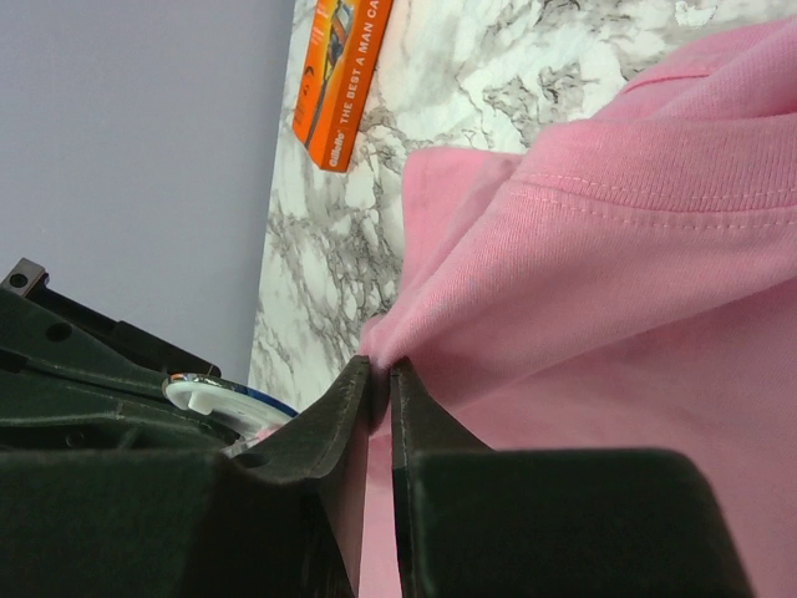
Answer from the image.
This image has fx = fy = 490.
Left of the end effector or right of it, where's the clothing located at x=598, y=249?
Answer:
Right.
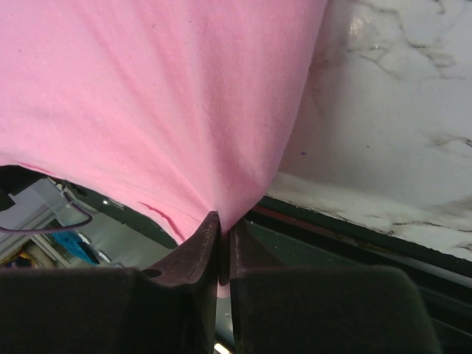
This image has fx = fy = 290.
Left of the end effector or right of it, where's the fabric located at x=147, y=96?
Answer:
Left.
